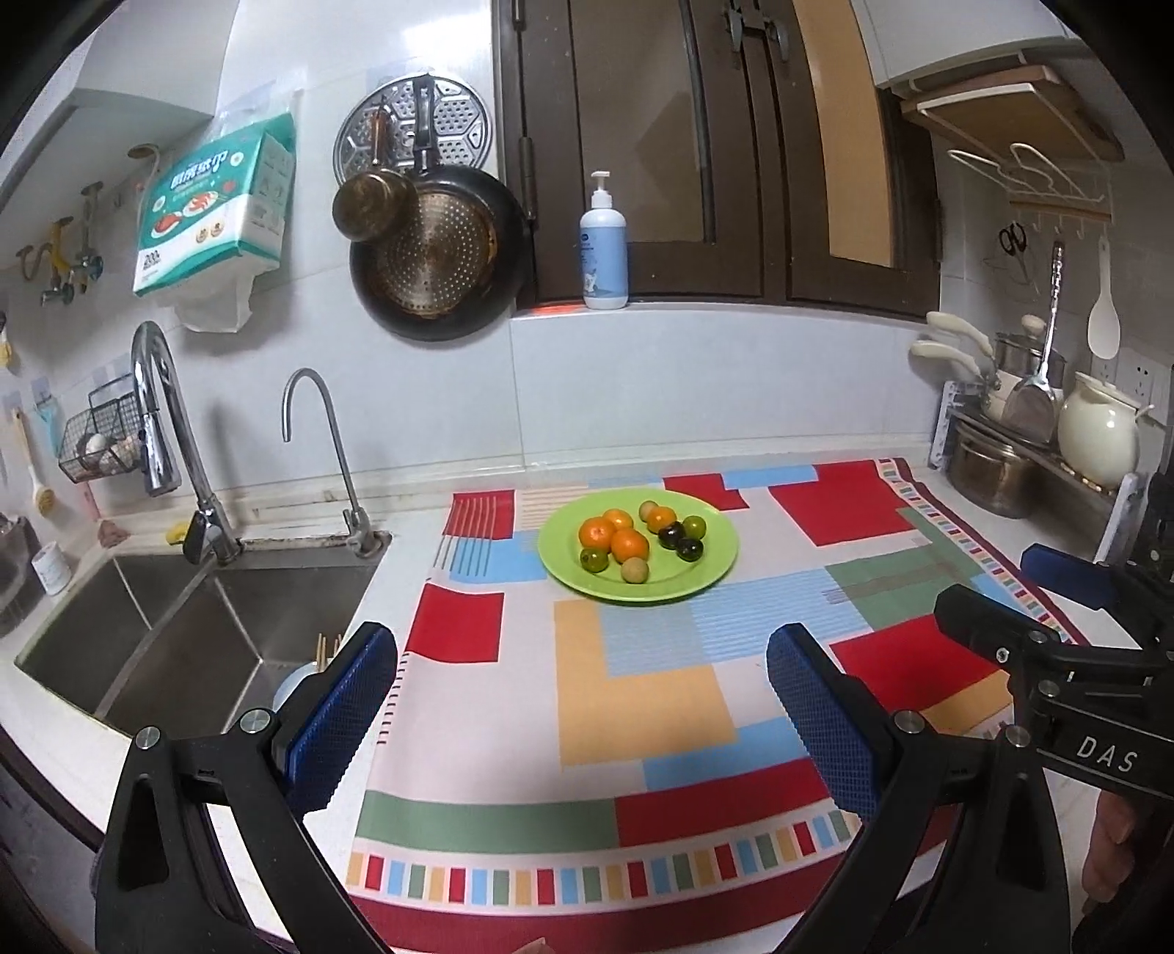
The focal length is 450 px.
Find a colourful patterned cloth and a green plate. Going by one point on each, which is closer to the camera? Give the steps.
Colourful patterned cloth: at (646, 705), depth ≈ 31.3 cm
Green plate: at (705, 580), depth ≈ 41.5 cm
Comparison: 31.3 < 41.5
Closer to the camera: colourful patterned cloth
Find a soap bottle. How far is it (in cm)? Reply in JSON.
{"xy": [604, 245], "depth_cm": 49.4}
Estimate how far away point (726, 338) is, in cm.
55.3
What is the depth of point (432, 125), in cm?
38.5
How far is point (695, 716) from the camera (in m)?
0.298
